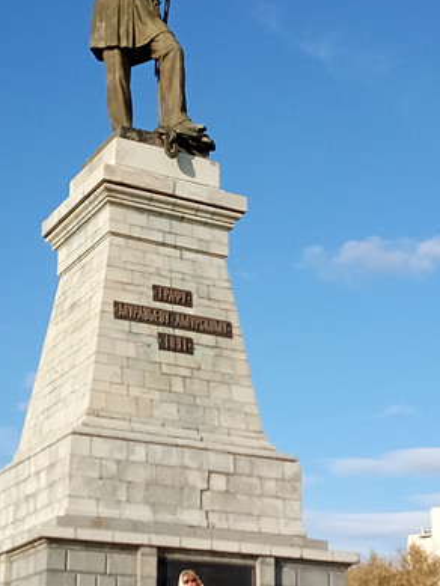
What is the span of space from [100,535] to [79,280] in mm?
6291

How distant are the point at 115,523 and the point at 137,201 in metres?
6.89

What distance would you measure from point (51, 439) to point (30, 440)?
2202 millimetres

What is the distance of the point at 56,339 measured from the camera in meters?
24.6

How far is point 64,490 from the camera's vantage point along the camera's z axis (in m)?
20.7

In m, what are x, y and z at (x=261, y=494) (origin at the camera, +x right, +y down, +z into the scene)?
(0.77, 3.74, 22.39)

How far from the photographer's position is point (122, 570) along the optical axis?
66.1 feet

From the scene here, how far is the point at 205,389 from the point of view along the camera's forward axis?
23260mm

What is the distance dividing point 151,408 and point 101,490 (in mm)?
2122

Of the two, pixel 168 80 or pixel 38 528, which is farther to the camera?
pixel 168 80

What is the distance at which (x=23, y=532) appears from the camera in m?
20.7

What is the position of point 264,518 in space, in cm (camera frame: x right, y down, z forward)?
(82, 415, 2221)

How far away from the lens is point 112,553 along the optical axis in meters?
20.2

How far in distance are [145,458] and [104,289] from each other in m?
3.47

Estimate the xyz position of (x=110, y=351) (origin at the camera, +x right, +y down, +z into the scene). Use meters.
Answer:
(-2.02, 1.09, 22.51)

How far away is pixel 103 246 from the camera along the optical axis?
2388 centimetres

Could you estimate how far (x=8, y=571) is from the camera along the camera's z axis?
20.9 m

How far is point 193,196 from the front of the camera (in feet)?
81.4

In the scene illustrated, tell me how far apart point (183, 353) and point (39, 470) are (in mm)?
3564

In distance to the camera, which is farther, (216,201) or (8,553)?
(216,201)

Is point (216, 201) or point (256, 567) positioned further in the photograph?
point (216, 201)
